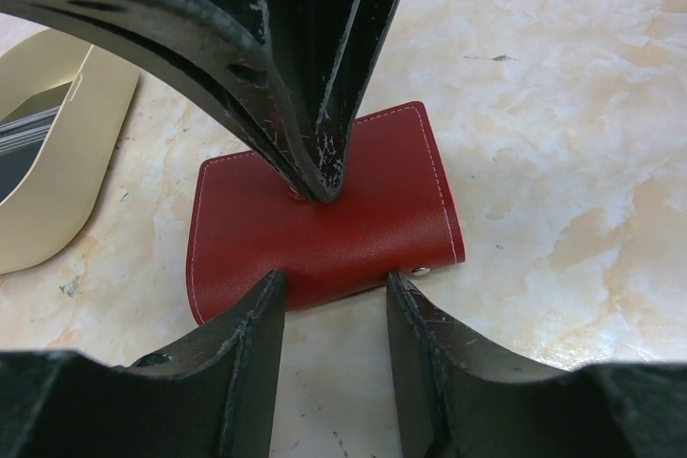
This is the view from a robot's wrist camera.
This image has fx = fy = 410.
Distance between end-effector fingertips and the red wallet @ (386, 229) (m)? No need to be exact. ~0.03 m
